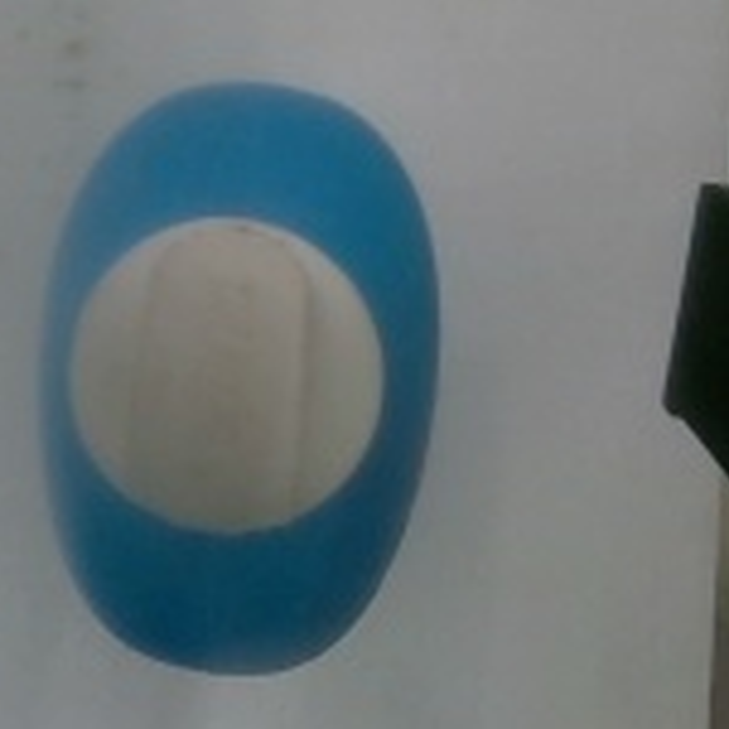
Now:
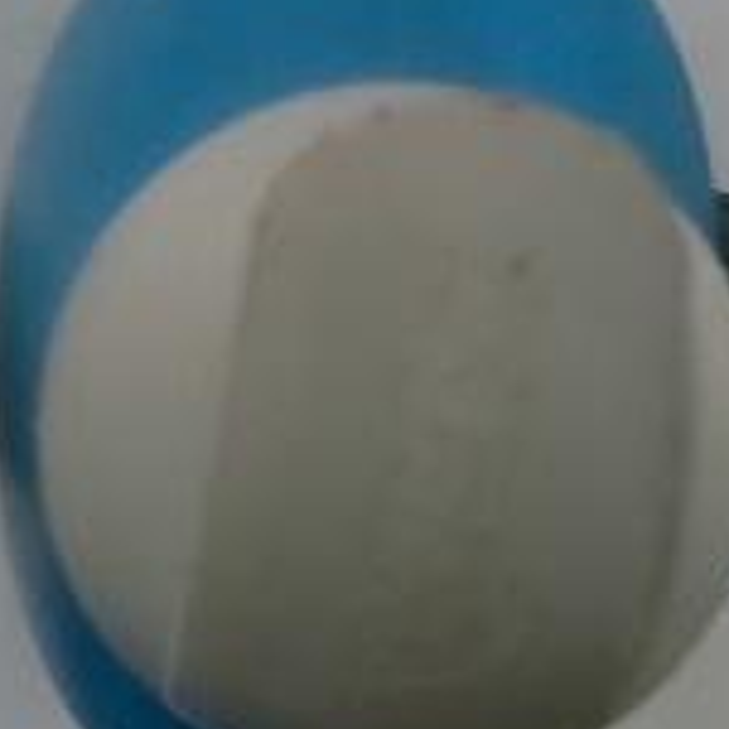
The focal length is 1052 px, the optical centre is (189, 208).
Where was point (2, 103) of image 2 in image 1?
[35, 212]
